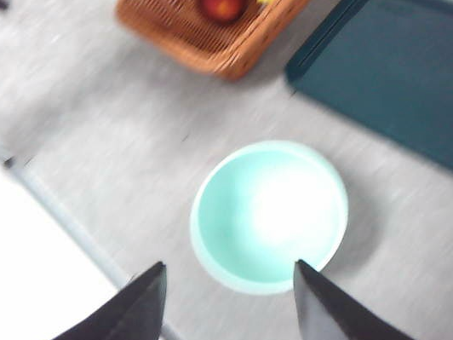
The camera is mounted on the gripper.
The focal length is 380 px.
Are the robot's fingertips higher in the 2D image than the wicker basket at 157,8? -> No.
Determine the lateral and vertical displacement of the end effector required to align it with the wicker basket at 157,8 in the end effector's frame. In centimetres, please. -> Aligning the claw with the wicker basket at 157,8 in the gripper's own frame takes 8.6 cm left and 9.9 cm up.
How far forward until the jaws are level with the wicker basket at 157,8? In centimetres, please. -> 41.5 cm forward.
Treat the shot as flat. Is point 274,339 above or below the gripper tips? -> In the shot, point 274,339 is below the gripper tips.
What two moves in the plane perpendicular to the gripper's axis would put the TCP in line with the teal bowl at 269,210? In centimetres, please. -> The alignment correction needed for the teal bowl at 269,210 in the gripper's own frame is 3.8 cm right and 8.1 cm down.
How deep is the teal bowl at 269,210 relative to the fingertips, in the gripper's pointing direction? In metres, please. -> Something like 0.216 m.
